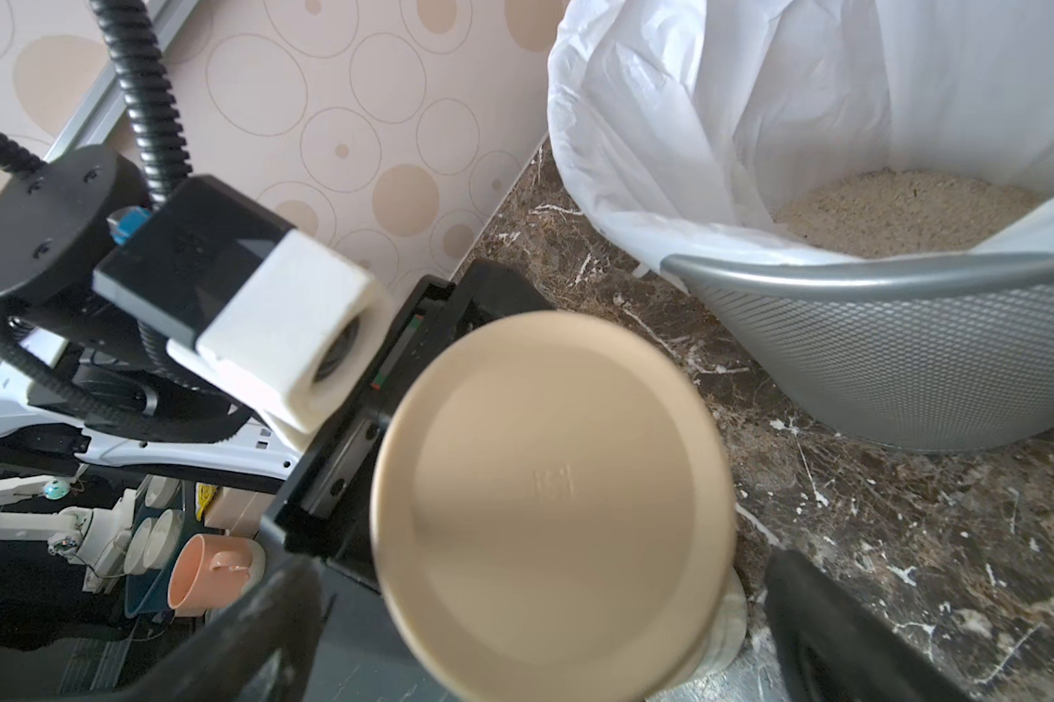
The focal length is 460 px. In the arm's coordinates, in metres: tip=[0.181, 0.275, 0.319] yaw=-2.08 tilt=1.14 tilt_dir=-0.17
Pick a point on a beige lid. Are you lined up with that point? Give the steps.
Beige lid: pixel (555, 519)
Spot straight below the gripper: (545, 578)
Gap right in the image ≈ 0.002 m
Gap up in the image ≈ 0.010 m
Image right, in the arm's axes = (cos(yaw), sin(yaw)) = (cos(-2.08), sin(-2.08)) = (-0.487, -0.873)
Image up, in the arm's axes = (-sin(yaw), cos(yaw)) = (0.873, -0.487)
Move = gap right · image right + gap up · image up = 0.002 · (-0.487, -0.873) + 0.010 · (0.873, -0.487) = (0.008, -0.007) m
Target = tip + move = (0.181, 0.275) + (0.008, -0.007) = (0.189, 0.268) m
Distance to move = √(0.008² + (-0.007)²) = 0.011 m
Lined up (within 0.02 m)? 0.011 < 0.02, so yes
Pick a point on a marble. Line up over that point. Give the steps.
Marble: pixel (1020, 554)
Spot straight below the gripper: (545, 578)
Gap right in the image ≈ 0.114 m
Gap up in the image ≈ 0.028 m
Image right, in the arm's axes = (cos(yaw), sin(yaw)) = (cos(-2.08), sin(-2.08)) = (-0.487, -0.873)
Image up, in the arm's axes = (-sin(yaw), cos(yaw)) = (0.873, -0.487)
Move = gap right · image right + gap up · image up = 0.114 · (-0.487, -0.873) + 0.028 · (0.873, -0.487) = (-0.031, -0.113) m
Target = tip + move = (0.181, 0.275) + (-0.031, -0.113) = (0.150, 0.162) m
Distance to move = √((-0.031)² + (-0.113)²) = 0.117 m
Already lined up (within 0.02 m)? 0.117 ≥ 0.02, so no
